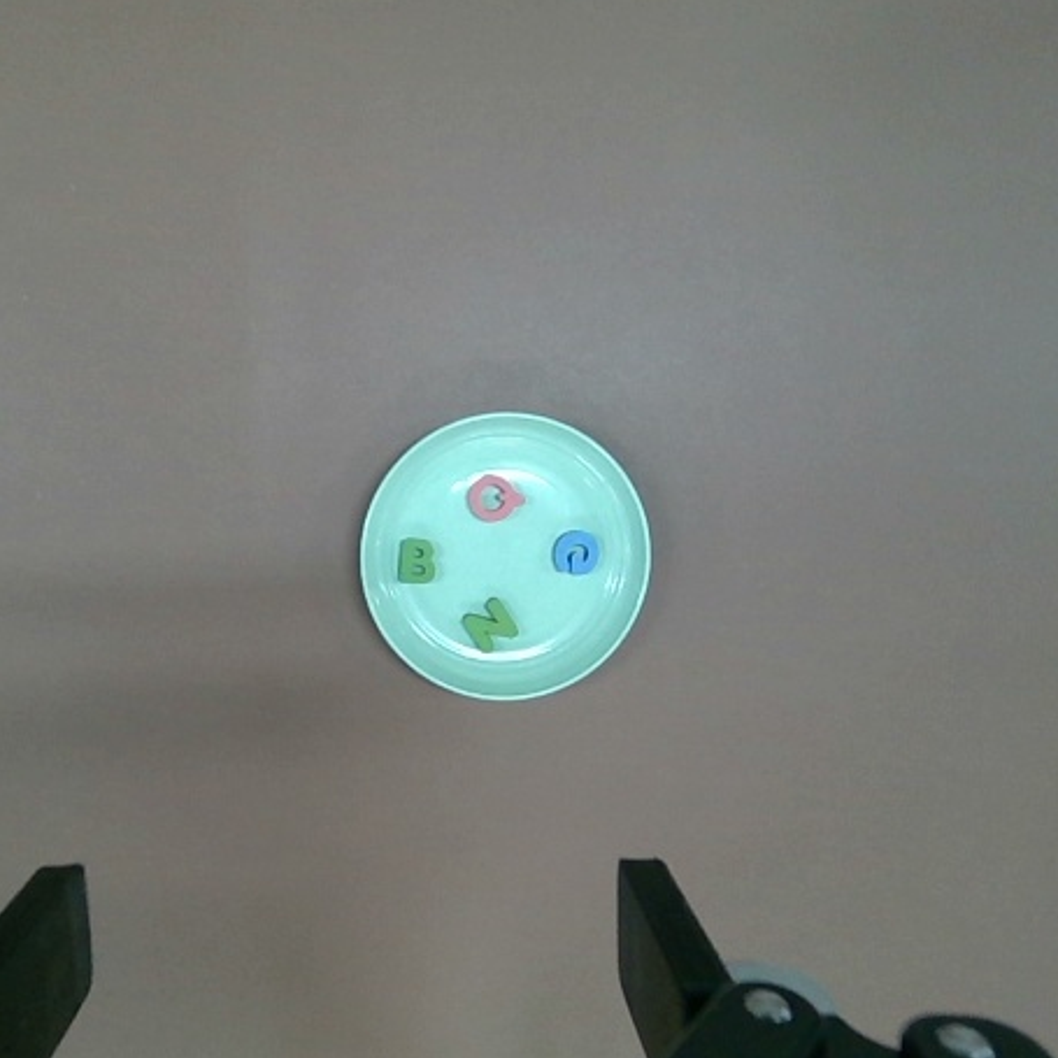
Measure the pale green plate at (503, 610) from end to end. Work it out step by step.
True size ~ 19.7 cm
Endpoints: (361, 556), (649, 556)
Apparent size = 649 - 361 = 288 px
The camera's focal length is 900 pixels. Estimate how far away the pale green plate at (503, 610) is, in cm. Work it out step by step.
Distance = focal length * true size / apparent size = 900 * 19.7 / 288 = 61.6 cm
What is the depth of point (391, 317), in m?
0.619
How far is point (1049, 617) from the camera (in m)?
0.643
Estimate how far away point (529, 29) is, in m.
0.595
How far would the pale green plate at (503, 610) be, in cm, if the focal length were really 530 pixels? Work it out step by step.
Distance = focal length * true size / apparent size = 530 * 19.7 / 288 = 36.3 cm
